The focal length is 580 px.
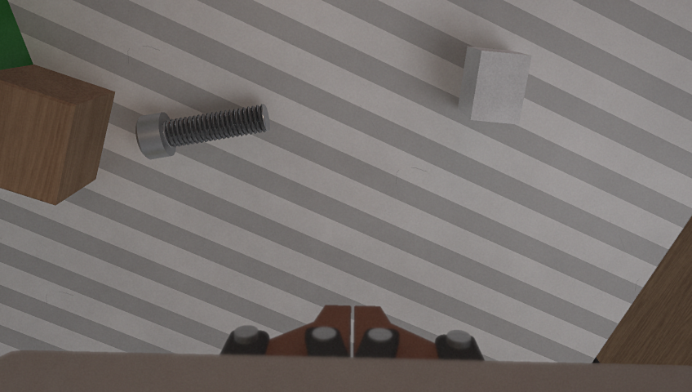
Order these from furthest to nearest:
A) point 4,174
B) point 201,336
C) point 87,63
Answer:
point 201,336 → point 87,63 → point 4,174

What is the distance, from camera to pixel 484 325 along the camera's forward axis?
374 mm

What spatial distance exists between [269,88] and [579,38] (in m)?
0.173

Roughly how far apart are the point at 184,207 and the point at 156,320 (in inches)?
3.17

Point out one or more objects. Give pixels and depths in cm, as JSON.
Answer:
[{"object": "bolt", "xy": [194, 129], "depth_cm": 31.7}, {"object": "block", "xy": [493, 85], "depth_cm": 29.0}]

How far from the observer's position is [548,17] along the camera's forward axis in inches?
12.46

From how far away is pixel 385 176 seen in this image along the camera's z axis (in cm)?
34.4

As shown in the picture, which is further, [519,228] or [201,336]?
[201,336]

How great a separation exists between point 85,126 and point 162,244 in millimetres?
90

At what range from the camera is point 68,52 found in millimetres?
325

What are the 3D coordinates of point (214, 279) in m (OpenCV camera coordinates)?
(-0.082, 0.053, 0.366)

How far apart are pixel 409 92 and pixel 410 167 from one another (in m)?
0.043

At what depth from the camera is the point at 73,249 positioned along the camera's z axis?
361 mm

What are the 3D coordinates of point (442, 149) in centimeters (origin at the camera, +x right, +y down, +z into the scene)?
(5.6, -2.7, 33.9)

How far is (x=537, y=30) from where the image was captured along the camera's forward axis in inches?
12.54

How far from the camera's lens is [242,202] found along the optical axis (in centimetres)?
35.0

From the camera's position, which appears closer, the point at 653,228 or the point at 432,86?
the point at 432,86

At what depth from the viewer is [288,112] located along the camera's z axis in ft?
1.094
